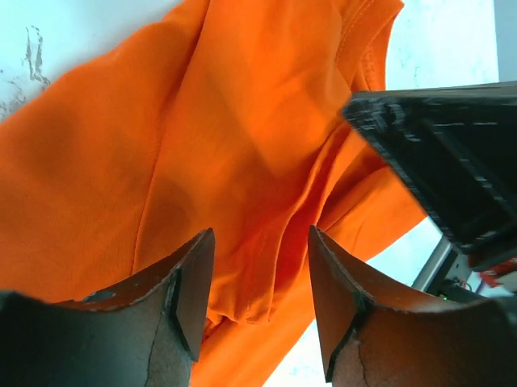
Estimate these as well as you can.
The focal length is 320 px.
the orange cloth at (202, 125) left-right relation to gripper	Left
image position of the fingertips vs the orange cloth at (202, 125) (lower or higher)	Lower
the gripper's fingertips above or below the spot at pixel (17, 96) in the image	Below
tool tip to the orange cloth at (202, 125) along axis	1.4 inches
